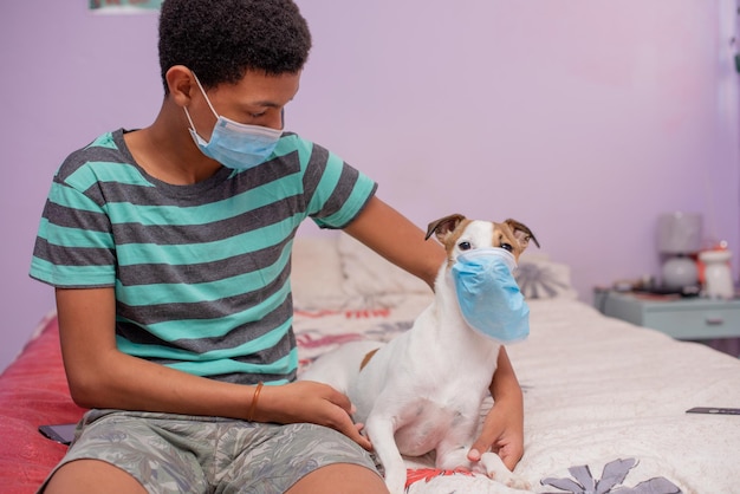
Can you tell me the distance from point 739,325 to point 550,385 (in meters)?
2.15

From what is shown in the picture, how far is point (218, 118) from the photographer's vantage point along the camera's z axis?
1371 millimetres

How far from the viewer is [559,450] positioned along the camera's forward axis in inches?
54.3

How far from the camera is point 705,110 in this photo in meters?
4.19

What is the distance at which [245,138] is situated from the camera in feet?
4.52

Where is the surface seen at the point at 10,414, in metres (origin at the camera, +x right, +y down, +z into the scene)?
(-0.76, 0.35, 1.68)

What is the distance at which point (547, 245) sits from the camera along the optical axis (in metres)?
4.09

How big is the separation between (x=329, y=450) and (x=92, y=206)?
554mm

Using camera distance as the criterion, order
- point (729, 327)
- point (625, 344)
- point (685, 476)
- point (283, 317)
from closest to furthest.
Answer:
point (685, 476)
point (283, 317)
point (625, 344)
point (729, 327)

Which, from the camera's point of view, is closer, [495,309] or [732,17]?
[495,309]

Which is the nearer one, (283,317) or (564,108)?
(283,317)

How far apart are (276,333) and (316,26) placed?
265 cm

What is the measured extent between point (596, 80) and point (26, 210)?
9.42ft

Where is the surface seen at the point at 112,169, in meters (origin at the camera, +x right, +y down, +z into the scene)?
(-0.43, -0.13, 1.34)

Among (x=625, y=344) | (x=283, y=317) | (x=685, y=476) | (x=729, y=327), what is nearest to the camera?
(x=685, y=476)

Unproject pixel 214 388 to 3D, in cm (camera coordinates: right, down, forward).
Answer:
(-25, 22, 127)

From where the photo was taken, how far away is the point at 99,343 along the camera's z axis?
1270mm

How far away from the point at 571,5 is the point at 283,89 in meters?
3.05

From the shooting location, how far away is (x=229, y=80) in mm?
1352

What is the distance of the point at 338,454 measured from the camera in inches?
45.7

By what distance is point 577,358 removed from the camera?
2.35m

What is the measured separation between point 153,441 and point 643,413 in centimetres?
105

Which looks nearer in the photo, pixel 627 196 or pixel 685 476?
pixel 685 476
